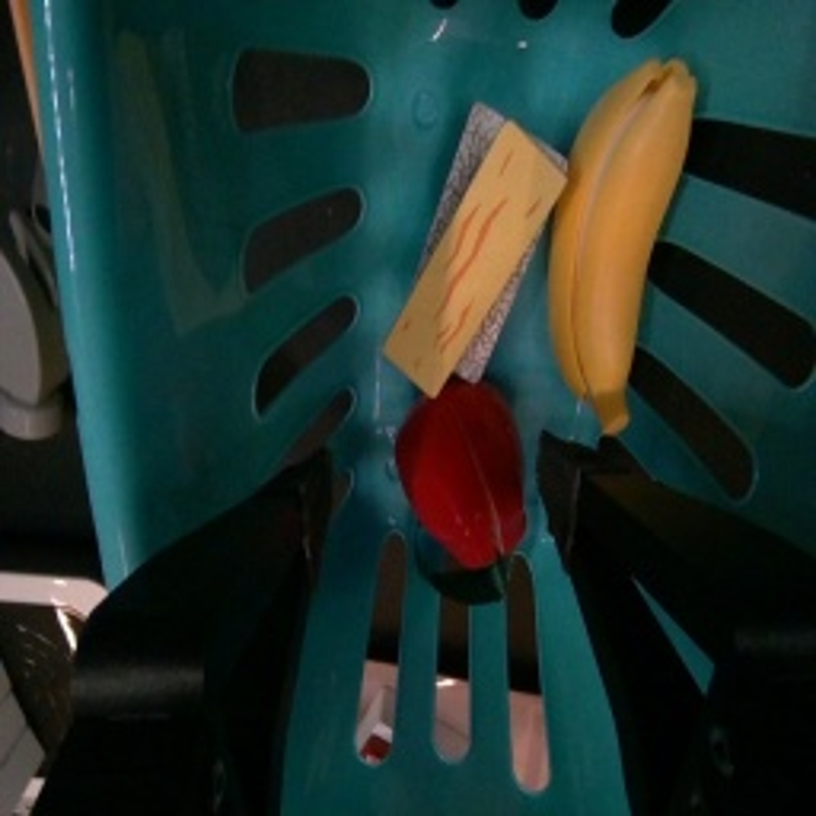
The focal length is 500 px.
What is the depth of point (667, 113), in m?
0.150
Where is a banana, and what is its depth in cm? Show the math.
Position in the image: (626, 157)
Opposite edges: (555, 227), (649, 248)
Size in the image = √((649 - 555)² + (248 - 227)²) = 96 px
Real size ≈ 3.1 cm
Distance from the camera = focal length × real size / size in the image = 500 × 3.1 / 96 = 16.1 cm
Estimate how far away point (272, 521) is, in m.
0.102
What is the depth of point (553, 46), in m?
0.172
